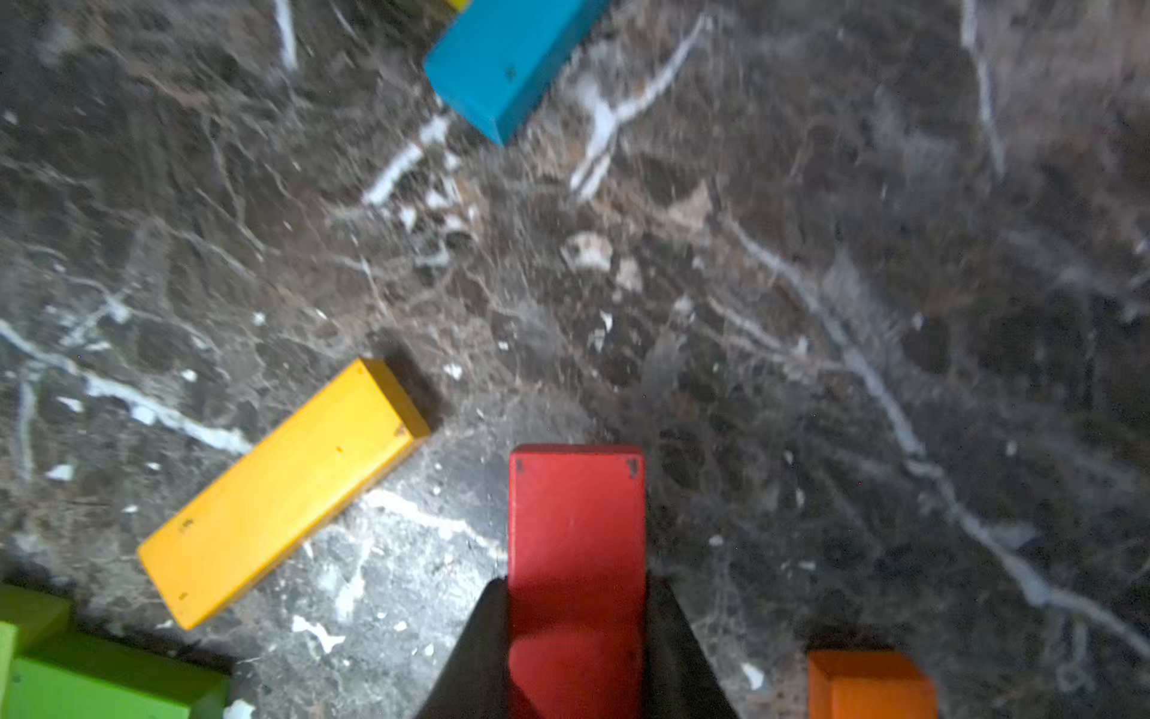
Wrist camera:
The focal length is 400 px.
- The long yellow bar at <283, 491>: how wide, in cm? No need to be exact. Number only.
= 3
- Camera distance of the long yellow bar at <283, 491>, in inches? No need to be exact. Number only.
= 5
